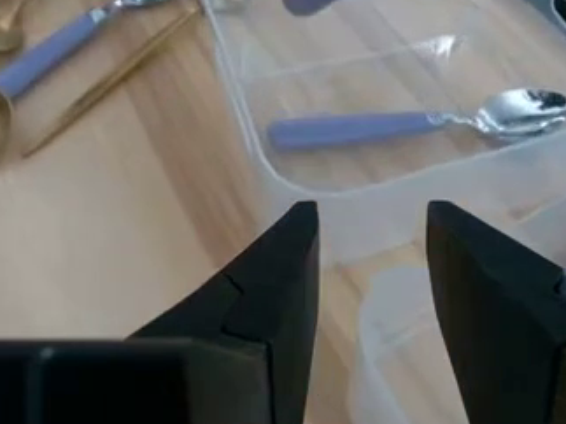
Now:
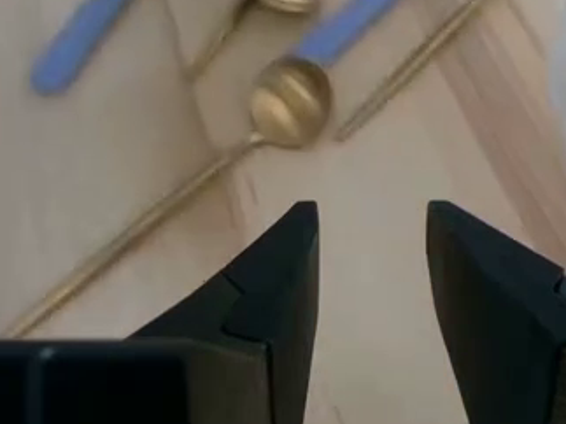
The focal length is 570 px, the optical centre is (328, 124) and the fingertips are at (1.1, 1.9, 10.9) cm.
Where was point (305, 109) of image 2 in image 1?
out of view
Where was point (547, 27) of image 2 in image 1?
[225, 55]
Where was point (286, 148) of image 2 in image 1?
out of view
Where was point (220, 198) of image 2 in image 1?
out of view
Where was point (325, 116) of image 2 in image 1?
[5, 136]
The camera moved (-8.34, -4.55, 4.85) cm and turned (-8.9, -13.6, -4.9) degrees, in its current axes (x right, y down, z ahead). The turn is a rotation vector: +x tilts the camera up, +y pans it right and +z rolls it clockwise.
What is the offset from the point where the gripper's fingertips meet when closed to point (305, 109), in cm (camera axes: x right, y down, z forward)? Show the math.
In image 1: out of view, so can't triangulate
Estimated depth ≈ 24.3 cm
Right of the camera = (x - centre x) · depth / focal length = (305 - 328) · 24.3 / 570 = -1.0 cm
Down from the camera = (y - centre y) · depth / focal length = (109 - 124) · 24.3 / 570 = -0.6 cm
From the fingertips = (right, down, depth) - fingertips = (-1.0, -0.6, 24.3) - (1.1, 1.9, 10.9) = (-2.1, -2.5, 13.4) cm
Between the fingers? no
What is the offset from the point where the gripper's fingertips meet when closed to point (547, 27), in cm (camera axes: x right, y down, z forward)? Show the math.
In image 1: (225, 55)
Lens distortion: small
Without the rotation = (225, 55) rotated by (8.9, 13.6, 4.9) degrees = (371, -39)
Disparity in x = 371 - 547 = -176 px
Pixels from centre = 371 - 328 = 43 px
Depth = (focal length · move right - pixels from centre · move ahead) / disparity = (570 · (-8.34) - 43 · 4.85) / (-176) = (-4753.8 - 208.55) / (-176) = -4962.35 / (-176) = 28.2 cm
Right of the camera = (x - centre x) · depth / focal length = (547 - 328) · 28.2 / 570 = 10.8 cm
Down from the camera = (y - centre y) · depth / focal length = (27 - 124) · 28.2 / 570 = -4.8 cm
From the fingertips = (right, down, depth) - fingertips = (10.8, -4.8, 28.2) - (1.1, 1.9, 10.9) = (9.7, -6.7, 17.3) cm
Between the fingers? no
